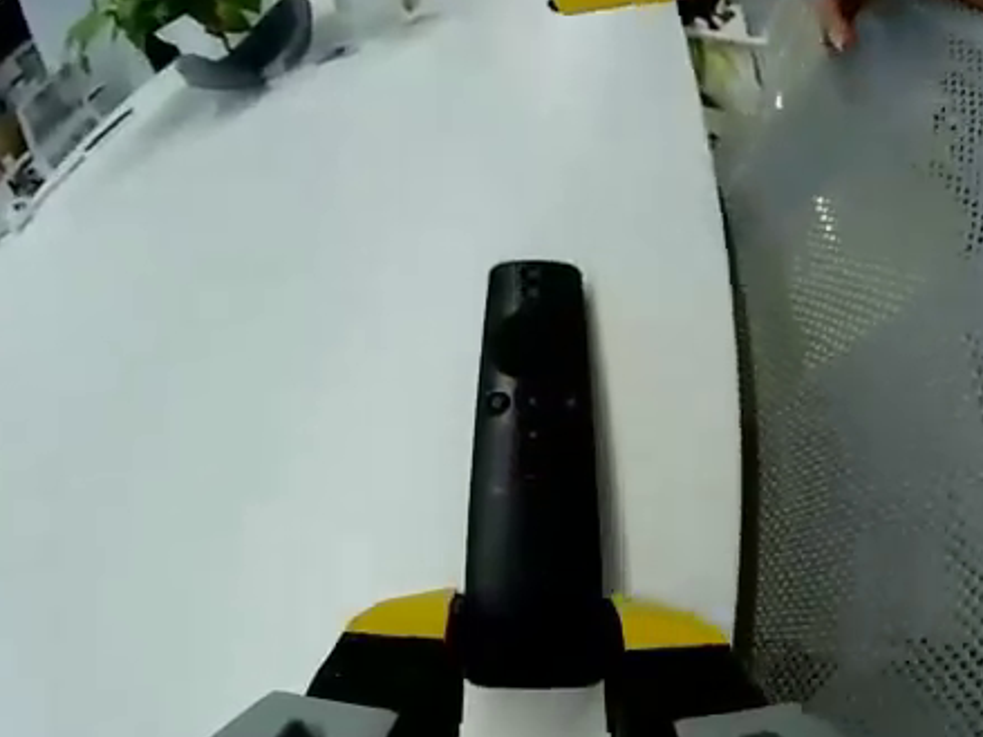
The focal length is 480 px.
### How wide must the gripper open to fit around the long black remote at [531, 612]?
About 3.4 cm

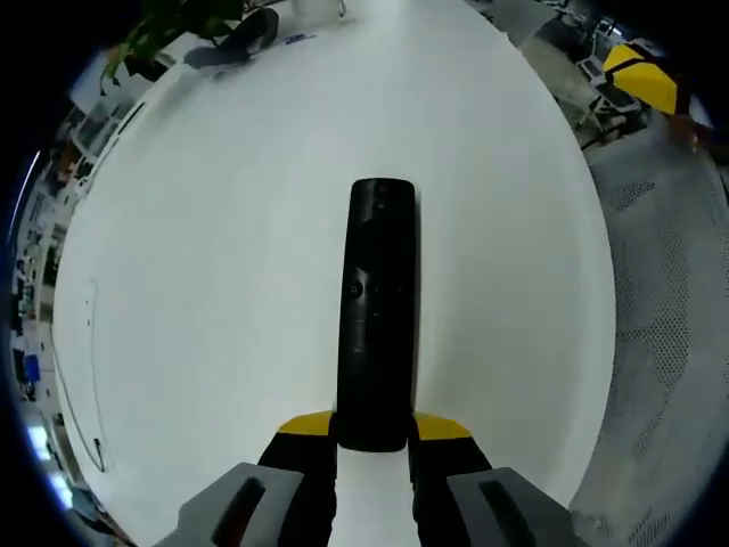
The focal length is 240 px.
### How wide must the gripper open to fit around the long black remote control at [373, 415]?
About 3.5 cm

